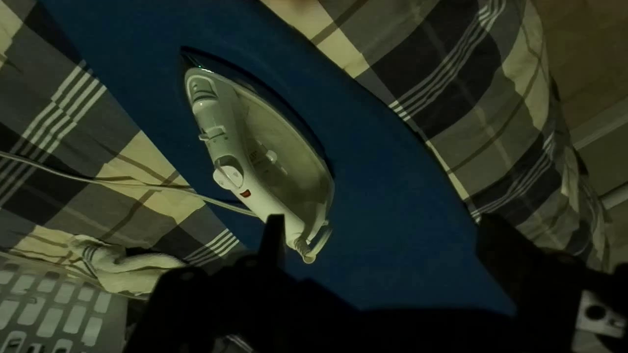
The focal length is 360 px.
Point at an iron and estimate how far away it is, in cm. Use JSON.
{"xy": [294, 176], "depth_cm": 46.0}
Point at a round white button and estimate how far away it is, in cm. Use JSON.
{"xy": [229, 178], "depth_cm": 35.8}
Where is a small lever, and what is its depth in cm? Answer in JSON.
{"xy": [213, 133], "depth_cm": 36.7}
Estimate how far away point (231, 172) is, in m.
0.35
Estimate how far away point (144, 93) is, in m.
0.43
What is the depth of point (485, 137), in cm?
54.1
